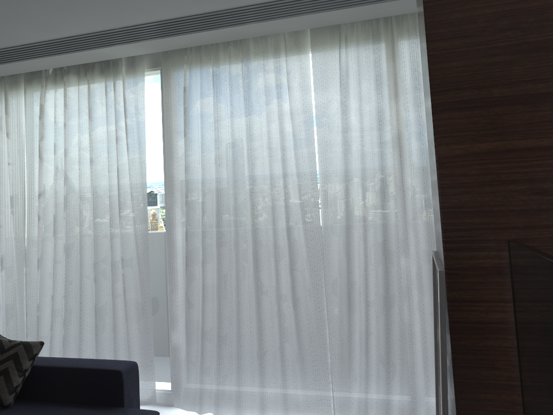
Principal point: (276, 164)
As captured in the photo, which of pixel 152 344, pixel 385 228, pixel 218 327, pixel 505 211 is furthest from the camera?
pixel 152 344

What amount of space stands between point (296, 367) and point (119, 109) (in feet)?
7.35

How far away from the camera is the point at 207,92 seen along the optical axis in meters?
3.42

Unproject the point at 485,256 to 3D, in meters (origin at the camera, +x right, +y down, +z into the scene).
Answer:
(0.56, 0.25, 1.28)

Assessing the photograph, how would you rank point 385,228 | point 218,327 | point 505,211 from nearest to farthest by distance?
point 505,211 → point 385,228 → point 218,327

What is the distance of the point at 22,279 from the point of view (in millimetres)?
3782

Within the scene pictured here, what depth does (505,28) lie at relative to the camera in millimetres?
1304

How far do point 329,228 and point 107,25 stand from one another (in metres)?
1.87

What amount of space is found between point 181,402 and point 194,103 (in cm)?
209

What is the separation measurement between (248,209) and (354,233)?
743 mm

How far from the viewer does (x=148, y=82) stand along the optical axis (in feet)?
12.2

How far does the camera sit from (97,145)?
366 cm

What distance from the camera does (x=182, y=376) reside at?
10.9ft

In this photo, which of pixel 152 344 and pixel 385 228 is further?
pixel 152 344

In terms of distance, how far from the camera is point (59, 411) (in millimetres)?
2662

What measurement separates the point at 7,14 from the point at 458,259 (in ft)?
8.80

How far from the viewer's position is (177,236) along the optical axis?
3.39m

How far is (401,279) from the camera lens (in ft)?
9.72

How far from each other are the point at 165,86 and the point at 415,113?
1.78 meters

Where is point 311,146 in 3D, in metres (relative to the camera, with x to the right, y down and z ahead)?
(0.23, -0.12, 3.14)

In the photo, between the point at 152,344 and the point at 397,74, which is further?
the point at 152,344

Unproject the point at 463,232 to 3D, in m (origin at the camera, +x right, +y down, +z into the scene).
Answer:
(0.51, 0.18, 1.30)

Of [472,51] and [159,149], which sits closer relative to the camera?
[472,51]
